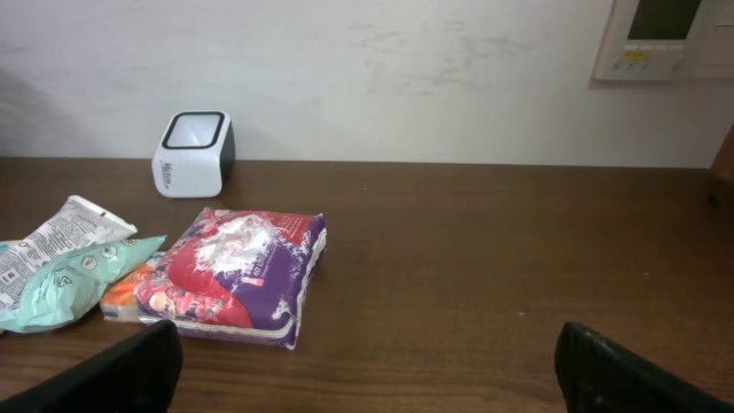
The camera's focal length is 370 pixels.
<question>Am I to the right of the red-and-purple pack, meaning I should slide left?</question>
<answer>Yes</answer>
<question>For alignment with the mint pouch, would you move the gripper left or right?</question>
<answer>Left</answer>
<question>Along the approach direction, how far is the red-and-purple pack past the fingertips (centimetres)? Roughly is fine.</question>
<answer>About 15 cm</answer>
